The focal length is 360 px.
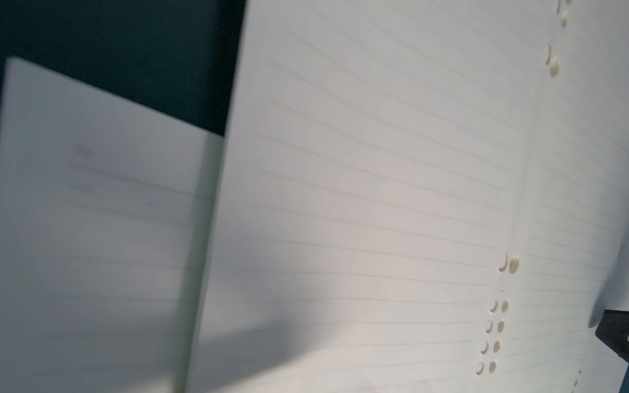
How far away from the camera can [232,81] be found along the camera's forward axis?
90mm

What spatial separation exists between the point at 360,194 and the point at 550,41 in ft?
0.41

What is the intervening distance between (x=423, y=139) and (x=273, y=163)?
6.0cm

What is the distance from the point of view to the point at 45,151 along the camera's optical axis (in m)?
0.07

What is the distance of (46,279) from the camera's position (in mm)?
67

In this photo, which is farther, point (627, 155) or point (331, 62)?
point (627, 155)

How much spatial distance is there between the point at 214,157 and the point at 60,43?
3.7 cm

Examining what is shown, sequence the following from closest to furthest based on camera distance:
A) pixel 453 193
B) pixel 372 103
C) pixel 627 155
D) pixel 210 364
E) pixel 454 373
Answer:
pixel 210 364
pixel 372 103
pixel 453 193
pixel 454 373
pixel 627 155

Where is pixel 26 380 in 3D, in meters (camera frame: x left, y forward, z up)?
(0.060, 0.066, -0.036)

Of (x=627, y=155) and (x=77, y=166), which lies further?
(x=627, y=155)

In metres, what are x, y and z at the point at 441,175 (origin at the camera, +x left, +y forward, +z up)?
(-0.045, 0.135, 0.007)

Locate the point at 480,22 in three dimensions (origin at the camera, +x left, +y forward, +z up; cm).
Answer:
(-5.9, 14.1, 5.8)

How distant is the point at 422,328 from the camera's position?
5.61 inches

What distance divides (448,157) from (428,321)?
0.199 ft

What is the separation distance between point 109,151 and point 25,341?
0.133ft

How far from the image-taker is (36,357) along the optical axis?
0.220ft

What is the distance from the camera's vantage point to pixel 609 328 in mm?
244

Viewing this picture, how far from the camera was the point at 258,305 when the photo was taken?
95 millimetres

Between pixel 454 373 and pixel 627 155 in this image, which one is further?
pixel 627 155

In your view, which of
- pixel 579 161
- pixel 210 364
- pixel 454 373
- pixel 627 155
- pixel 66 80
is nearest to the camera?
pixel 66 80

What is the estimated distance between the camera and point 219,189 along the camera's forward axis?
8.6 cm

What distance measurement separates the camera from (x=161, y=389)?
3.30 inches

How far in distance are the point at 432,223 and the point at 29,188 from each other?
4.80 inches
